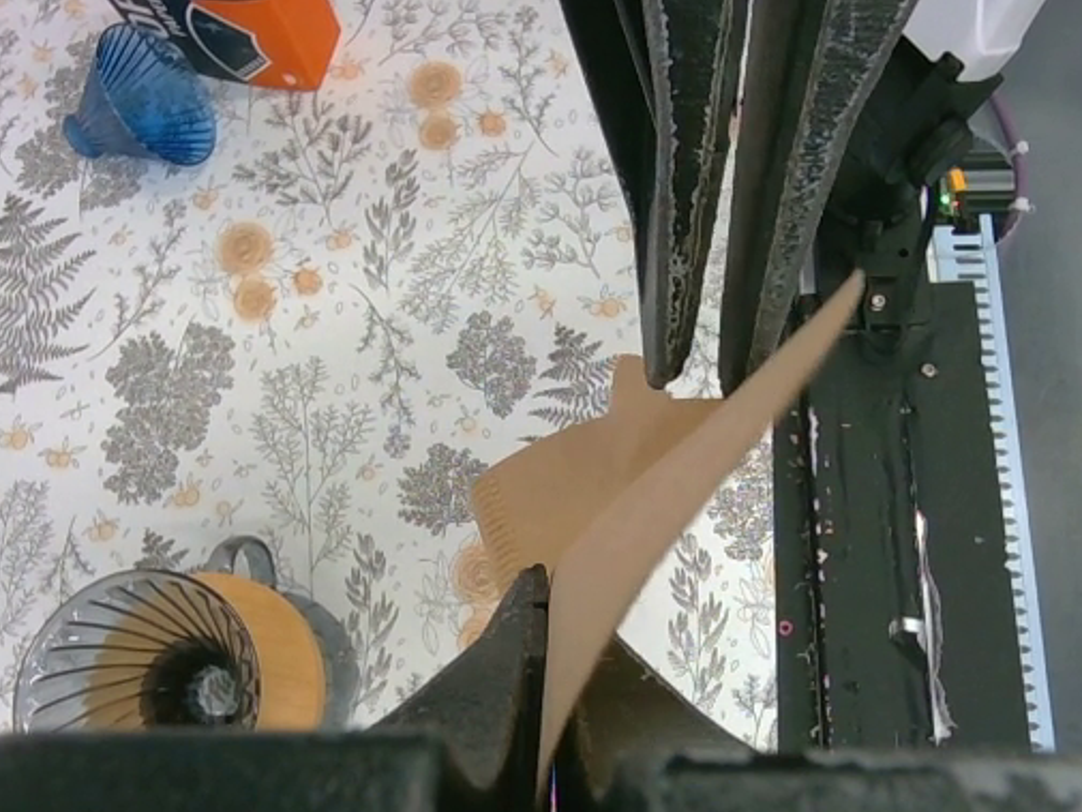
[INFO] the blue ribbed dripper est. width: 88 millimetres.
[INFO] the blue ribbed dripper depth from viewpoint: 584 millimetres.
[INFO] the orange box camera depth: 544 millimetres.
